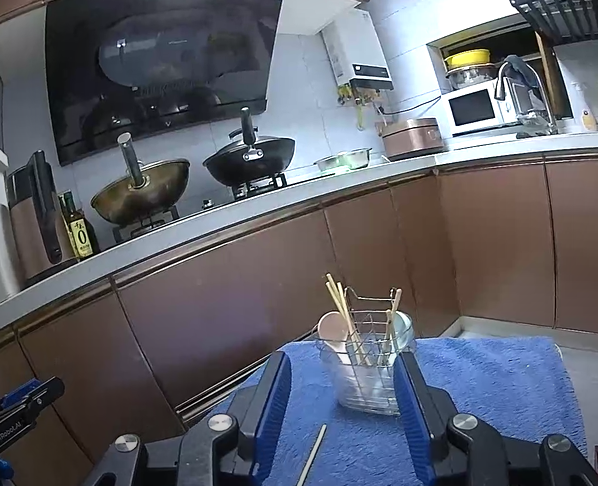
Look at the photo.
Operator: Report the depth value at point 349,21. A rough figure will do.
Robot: 1510 millimeters
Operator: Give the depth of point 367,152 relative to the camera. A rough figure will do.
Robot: 1398 millimeters
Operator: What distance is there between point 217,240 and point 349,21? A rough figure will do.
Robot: 1546 millimeters
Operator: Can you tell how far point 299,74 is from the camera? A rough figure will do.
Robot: 1523 millimeters
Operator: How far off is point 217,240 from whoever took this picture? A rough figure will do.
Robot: 713 millimeters
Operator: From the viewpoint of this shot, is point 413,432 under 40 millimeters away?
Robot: No
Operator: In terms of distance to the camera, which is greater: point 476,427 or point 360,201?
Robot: Point 360,201
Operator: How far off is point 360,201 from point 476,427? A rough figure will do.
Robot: 916 millimeters
